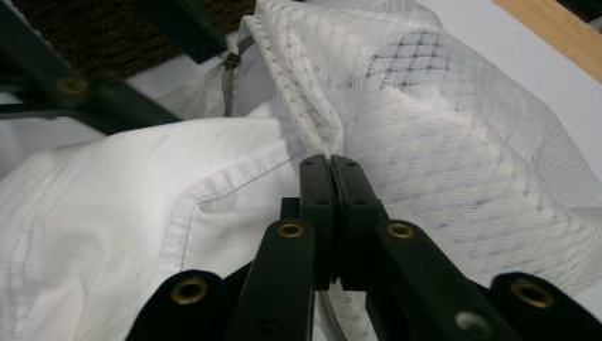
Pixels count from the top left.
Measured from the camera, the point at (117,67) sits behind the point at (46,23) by 4.3 cm.
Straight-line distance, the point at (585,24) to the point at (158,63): 42.9 cm.
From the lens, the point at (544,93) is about 27.7 cm away.
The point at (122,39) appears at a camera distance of 22.8 cm.
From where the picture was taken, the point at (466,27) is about 30.0 cm away.
